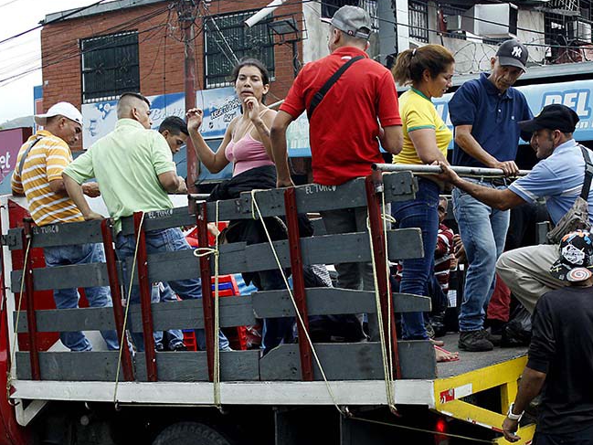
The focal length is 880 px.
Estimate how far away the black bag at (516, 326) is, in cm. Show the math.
Endpoints: (518, 305), (518, 346)
True size ≈ 23.7 cm
Size in the image = 346 - 305 = 41 px
Distance from the camera = focal length * true size / size in the image = 880 * 23.7 / 41 = 508.7 cm
